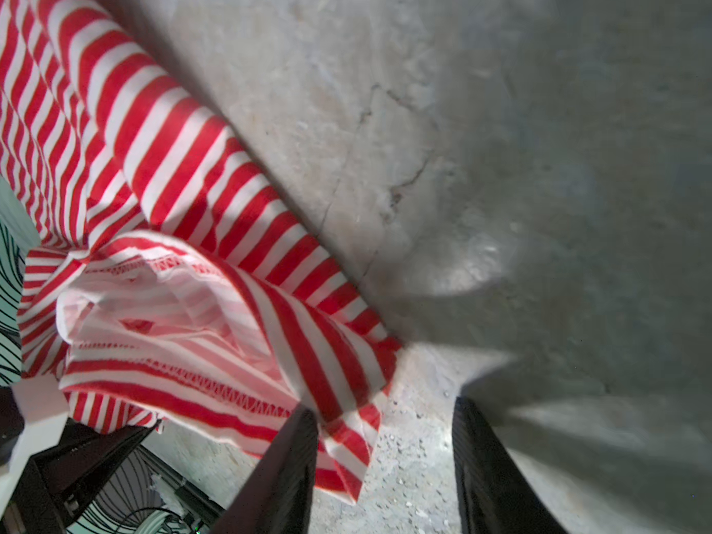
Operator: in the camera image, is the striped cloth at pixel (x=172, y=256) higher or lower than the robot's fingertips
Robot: higher
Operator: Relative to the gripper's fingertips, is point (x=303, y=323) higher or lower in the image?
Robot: higher
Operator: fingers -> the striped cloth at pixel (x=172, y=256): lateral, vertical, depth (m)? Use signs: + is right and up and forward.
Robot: [-0.068, +0.026, +0.037]
